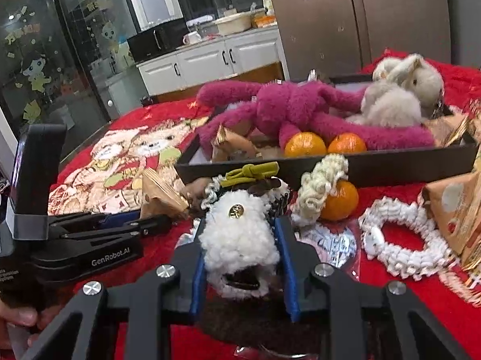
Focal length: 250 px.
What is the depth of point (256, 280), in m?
0.09
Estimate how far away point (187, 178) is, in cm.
26.4
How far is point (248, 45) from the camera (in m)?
1.59
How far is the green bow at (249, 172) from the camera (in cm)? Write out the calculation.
True size ≈ 3.5 cm
Edges: (224, 178), (278, 167)
Size in pixels = √((278 - 224)² + (178 - 167)²) = 55 px
Distance = focal length · true size / size in pixels = 250 · 3.5 / 55 = 15.9 cm
